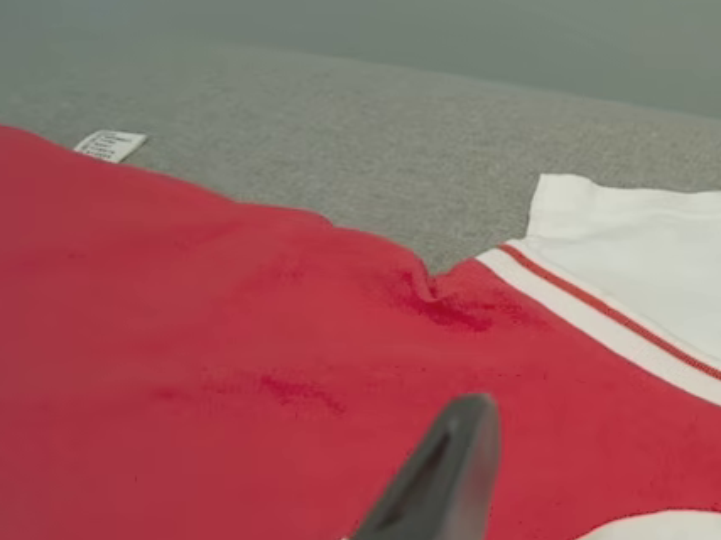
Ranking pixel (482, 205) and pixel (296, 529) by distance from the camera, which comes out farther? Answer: pixel (482, 205)
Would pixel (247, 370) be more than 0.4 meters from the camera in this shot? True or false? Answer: false
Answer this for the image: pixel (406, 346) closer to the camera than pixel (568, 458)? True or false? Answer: false
